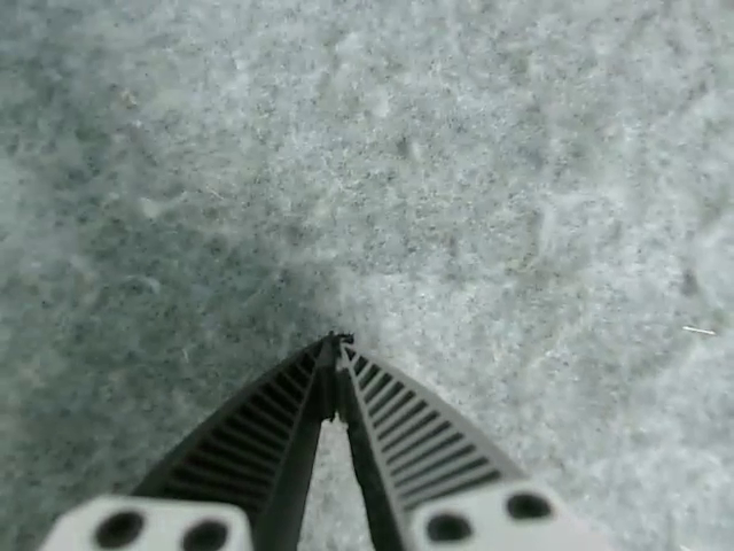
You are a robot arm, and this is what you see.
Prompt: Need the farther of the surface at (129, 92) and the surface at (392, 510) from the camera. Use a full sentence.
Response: Comparing the surface at (392, 510) and the surface at (129, 92), the more distant object is the surface at (129, 92).

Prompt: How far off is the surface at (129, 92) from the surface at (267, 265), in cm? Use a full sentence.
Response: The 3D distance between the surface at (267, 265) and the surface at (129, 92) comes to 5.9 cm.

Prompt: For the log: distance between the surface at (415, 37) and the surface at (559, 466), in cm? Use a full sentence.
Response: Between the surface at (415, 37) and the surface at (559, 466), the distance is 12.2 cm.

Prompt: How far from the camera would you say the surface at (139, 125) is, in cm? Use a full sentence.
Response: The distance between the lens and the surface at (139, 125) is 13.6 cm.

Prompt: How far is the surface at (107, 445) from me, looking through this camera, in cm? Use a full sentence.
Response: The camera's distance to the surface at (107, 445) comes out to 12.9 cm.

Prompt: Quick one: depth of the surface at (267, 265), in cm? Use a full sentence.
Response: The distance from the camera to the surface at (267, 265) is 13.5 cm.

